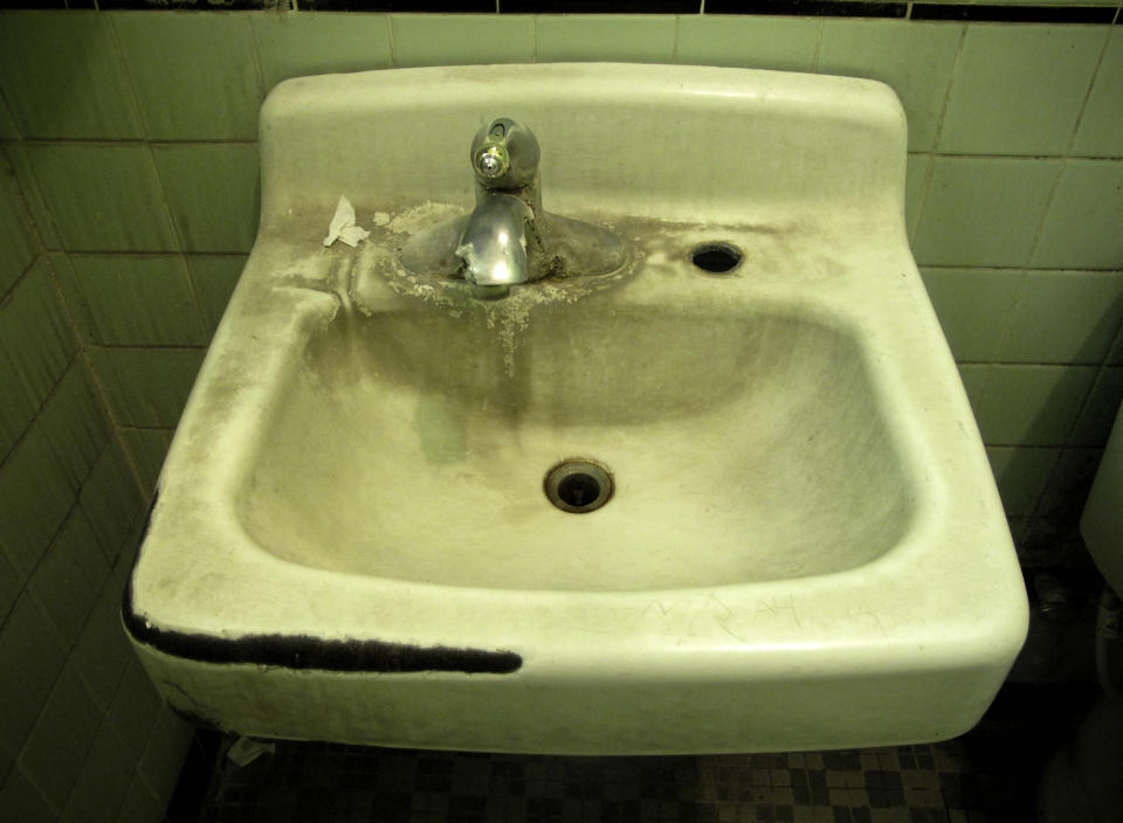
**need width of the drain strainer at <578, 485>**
45 mm

